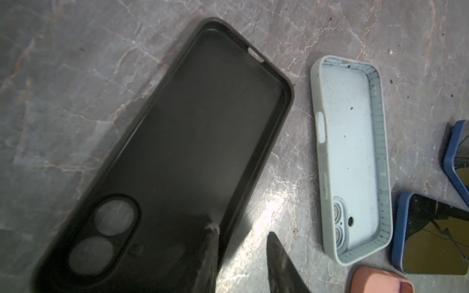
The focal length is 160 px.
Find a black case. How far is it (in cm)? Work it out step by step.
Pixel: (177, 141)
Edges: (116, 147), (237, 225)
Size in pixels = √((237 - 116)² + (225 - 147)²) = 144 px
Physical size ≈ 8.0 cm
Distance from the camera = focal length × physical size / size in pixels = 160 × 8.0 / 144 = 8.9 cm
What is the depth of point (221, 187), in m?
0.102
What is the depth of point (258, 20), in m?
0.117
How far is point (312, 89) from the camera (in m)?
0.130
